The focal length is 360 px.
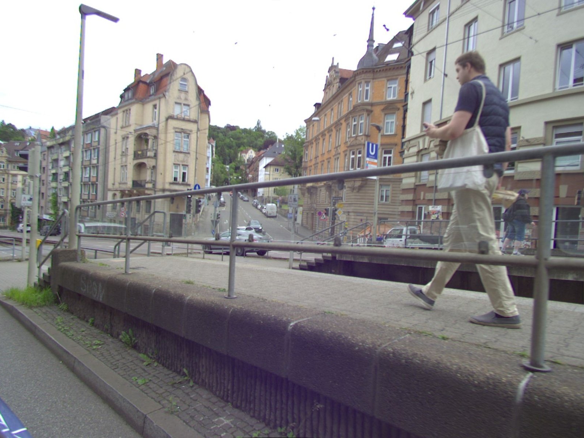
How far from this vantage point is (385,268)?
447 inches

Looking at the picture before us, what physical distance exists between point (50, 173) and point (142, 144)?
41634 mm

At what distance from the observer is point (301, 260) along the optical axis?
15.9 meters

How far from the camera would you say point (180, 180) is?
41999 mm

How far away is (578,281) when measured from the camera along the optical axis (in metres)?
8.16

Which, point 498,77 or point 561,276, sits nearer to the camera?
point 498,77

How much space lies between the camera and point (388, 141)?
36.5 m

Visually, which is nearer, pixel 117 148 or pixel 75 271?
pixel 75 271

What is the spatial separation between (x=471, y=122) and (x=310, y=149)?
185ft

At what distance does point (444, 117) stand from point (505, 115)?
0.39 m

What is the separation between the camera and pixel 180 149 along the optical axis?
42060mm

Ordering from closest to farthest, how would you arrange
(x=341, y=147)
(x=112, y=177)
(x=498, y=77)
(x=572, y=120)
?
1. (x=498, y=77)
2. (x=572, y=120)
3. (x=341, y=147)
4. (x=112, y=177)

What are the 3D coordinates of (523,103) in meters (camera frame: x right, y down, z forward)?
(1.34, -0.65, 2.17)

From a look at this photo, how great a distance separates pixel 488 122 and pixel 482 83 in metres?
0.33

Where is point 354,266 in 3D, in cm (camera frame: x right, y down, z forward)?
(205, 154, 1210)

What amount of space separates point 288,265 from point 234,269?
252 cm

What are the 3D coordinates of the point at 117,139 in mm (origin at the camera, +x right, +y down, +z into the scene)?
(-23926, -10451, 48827)

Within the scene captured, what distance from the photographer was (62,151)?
69956 millimetres

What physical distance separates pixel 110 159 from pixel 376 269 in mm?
52013

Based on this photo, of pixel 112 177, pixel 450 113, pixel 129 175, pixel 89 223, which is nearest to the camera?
pixel 450 113

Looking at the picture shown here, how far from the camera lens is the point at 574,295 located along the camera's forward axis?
825 cm

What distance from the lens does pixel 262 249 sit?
17.4 m

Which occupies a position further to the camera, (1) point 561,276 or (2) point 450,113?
(1) point 561,276
